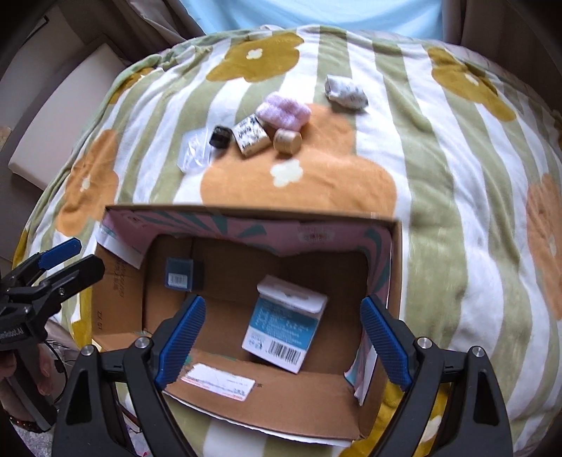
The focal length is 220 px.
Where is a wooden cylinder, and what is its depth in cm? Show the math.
Pixel: (288, 141)
Edges: (272, 139), (301, 145)
Size in pixels = sqrt((301 - 272)^2 + (145 - 139)^2) = 30 px
True size ≈ 3.9 cm
Distance from the camera = focal length * true size / size in pixels = 220 * 3.9 / 30 = 28.6 cm
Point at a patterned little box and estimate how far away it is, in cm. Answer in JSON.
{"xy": [252, 135], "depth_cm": 29.0}
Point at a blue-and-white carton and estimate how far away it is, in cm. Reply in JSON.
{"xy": [285, 327], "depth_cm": 19.1}
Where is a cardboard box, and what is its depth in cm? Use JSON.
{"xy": [281, 397], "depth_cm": 14.8}
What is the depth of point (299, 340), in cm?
18.5
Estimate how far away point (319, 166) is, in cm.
25.7
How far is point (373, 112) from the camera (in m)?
0.276
